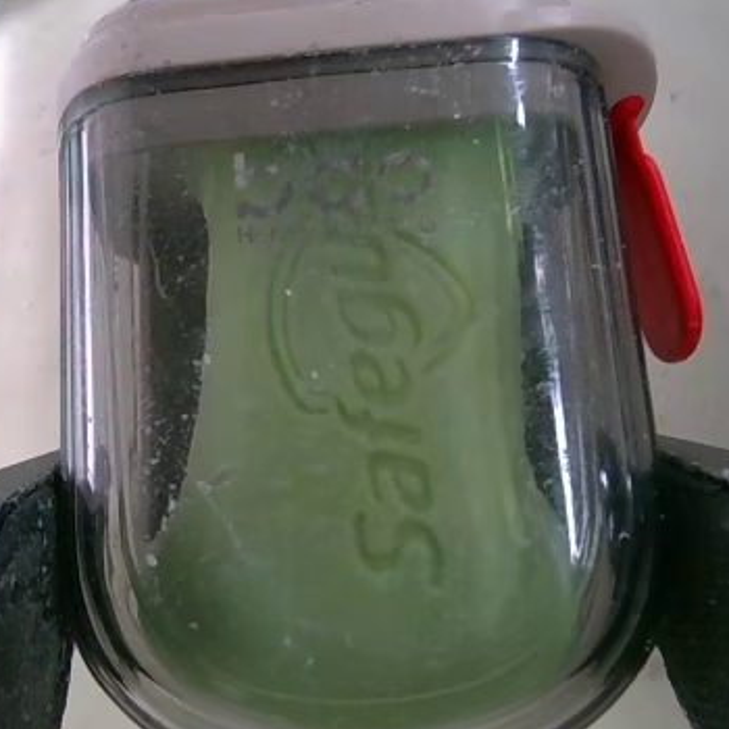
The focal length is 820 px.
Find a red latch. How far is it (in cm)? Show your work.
Position in the image: (661, 275)
Opposite edges: (620, 103), (682, 359)
Size in the image = sqrt((682 - 620)**2 + (359 - 103)**2) = 263 px
Actual size ~ 3.1 cm
Depth = focal length * actual size / size in the image = 820 * 3.1 / 263 = 9.7 cm
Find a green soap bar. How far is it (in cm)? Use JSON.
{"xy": [357, 573], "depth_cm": 8.1}
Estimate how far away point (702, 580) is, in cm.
8.0
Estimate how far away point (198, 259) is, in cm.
8.7
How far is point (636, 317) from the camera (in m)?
0.089
